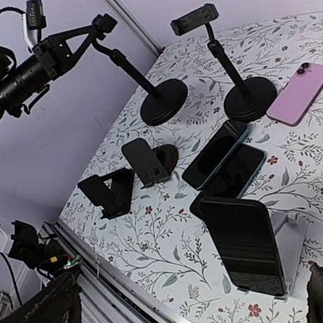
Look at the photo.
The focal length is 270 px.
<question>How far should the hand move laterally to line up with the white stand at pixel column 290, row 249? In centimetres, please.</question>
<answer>13.0 cm to the right</answer>
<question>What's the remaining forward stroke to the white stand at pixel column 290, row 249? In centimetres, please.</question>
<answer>17.2 cm</answer>
